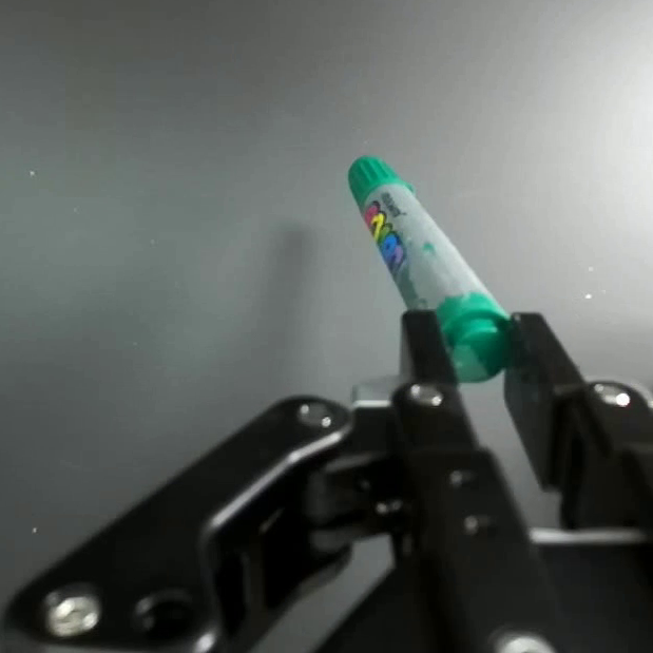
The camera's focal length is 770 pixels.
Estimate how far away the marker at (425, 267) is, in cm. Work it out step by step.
True size: about 1.9 cm
Edges: (398, 289), (454, 246)
Size in the image = sqrt((454 - 398)^2 + (289 - 246)^2) = 71 px
Depth = focal length * true size / size in the image = 770 * 1.9 / 71 = 20.6 cm
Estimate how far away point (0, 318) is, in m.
0.285
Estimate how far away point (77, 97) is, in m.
0.309
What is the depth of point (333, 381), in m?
0.309
